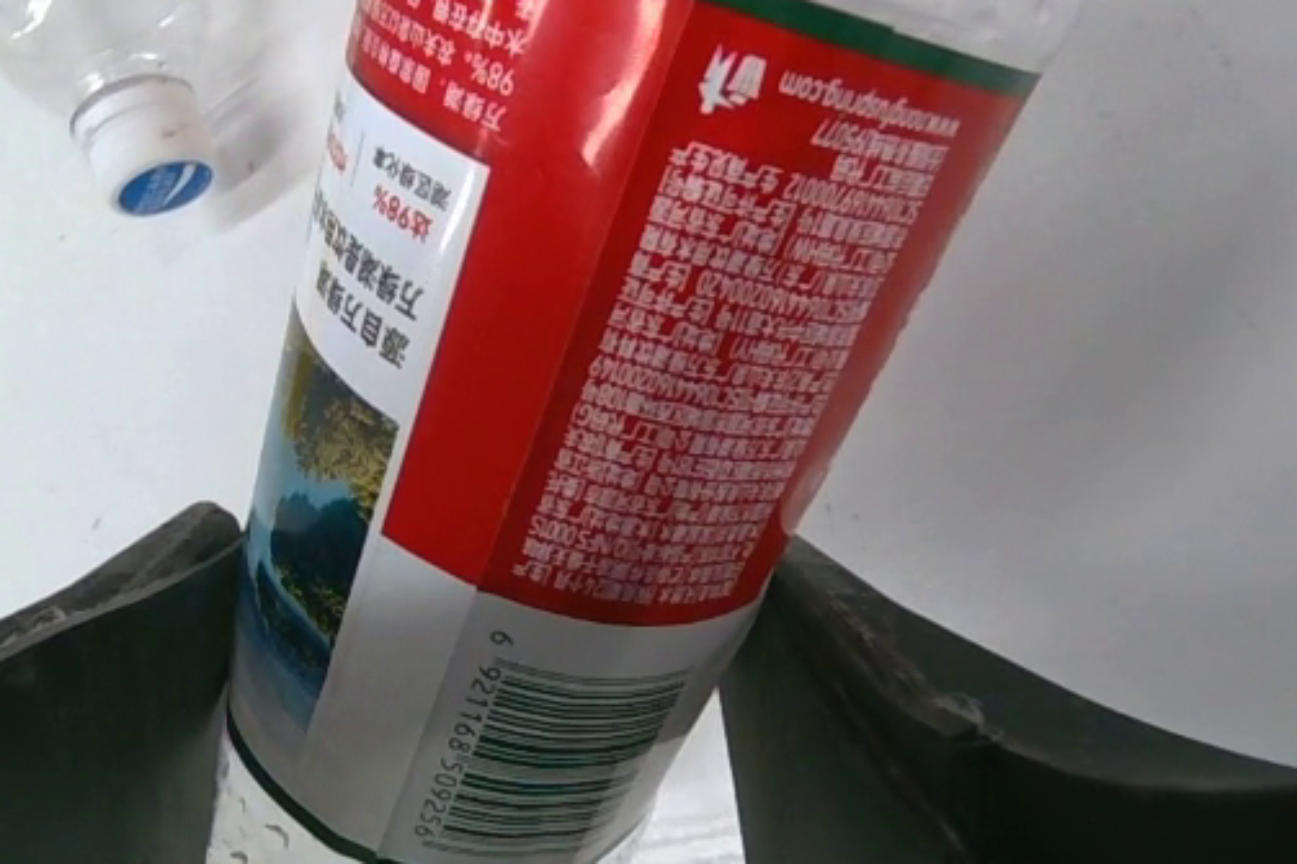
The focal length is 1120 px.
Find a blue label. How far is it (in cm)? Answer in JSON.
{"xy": [168, 186], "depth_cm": 28.1}
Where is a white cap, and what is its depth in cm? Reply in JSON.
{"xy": [140, 122], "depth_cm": 27.1}
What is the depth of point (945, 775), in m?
0.073
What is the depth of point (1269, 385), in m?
0.199
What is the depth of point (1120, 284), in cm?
21.0
